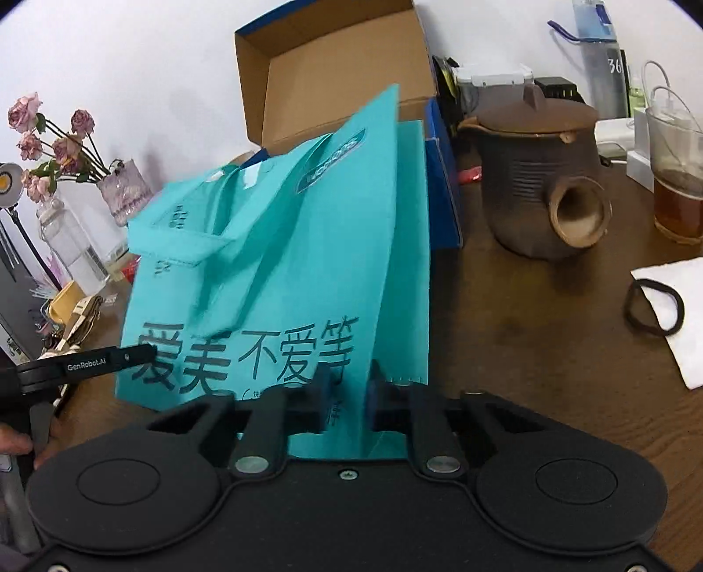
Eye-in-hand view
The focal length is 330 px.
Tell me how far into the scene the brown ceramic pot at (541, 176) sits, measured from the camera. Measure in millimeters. About 156mm.
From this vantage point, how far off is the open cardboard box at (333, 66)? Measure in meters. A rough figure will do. About 0.40m.
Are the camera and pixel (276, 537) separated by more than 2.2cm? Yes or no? Yes.
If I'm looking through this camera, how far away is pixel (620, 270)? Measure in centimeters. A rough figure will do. About 17cm.
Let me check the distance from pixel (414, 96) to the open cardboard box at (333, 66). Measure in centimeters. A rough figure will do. About 15cm.
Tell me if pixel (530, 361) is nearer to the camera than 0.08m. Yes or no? No.
